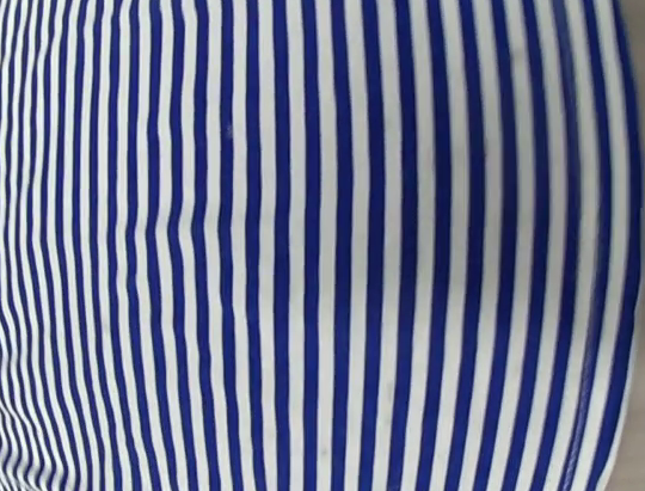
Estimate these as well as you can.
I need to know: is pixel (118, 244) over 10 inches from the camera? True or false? False
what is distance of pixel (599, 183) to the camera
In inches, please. Approx. 4.7 inches
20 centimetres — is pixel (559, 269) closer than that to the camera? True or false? True
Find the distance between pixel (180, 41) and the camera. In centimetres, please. Approx. 15.3 centimetres
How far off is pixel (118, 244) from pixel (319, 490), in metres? Approx. 0.109 metres
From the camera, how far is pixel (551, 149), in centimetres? Approx. 12.4 centimetres
